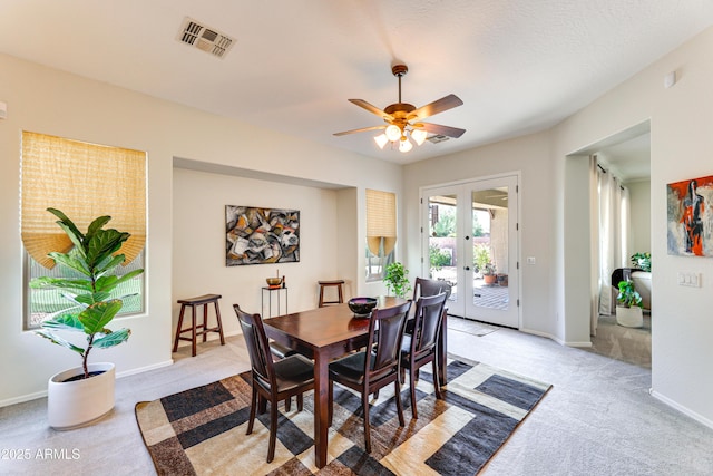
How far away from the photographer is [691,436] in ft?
6.86

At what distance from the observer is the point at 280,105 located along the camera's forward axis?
3420 millimetres

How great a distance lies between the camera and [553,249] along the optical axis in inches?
164

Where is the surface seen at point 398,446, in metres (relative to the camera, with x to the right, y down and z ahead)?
(0.28, 1.40, 2.01)

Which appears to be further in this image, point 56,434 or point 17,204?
point 17,204

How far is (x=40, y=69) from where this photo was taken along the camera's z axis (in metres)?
2.66

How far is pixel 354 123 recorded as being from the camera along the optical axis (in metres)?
3.90

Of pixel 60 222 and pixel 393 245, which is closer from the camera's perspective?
pixel 60 222

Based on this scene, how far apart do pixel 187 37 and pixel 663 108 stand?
3968 mm

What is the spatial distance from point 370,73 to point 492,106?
1620 millimetres

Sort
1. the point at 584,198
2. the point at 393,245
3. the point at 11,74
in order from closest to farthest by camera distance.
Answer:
the point at 11,74 → the point at 584,198 → the point at 393,245

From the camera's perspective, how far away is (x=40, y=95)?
2.66m

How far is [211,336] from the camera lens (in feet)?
13.8

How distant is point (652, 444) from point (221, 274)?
15.2ft

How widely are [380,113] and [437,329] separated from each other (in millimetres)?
1900

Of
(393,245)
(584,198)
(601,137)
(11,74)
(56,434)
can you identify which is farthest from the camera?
(393,245)

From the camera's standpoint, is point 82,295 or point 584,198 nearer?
point 82,295

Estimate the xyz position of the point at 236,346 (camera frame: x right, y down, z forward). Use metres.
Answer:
(-1.58, 1.42, 3.92)

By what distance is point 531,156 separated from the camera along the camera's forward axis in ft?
14.4

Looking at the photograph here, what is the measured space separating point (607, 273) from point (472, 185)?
123 inches

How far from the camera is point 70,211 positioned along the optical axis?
279 cm

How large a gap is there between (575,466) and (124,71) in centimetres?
466

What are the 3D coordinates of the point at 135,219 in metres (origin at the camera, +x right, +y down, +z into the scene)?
(-2.33, -0.20, 3.14)
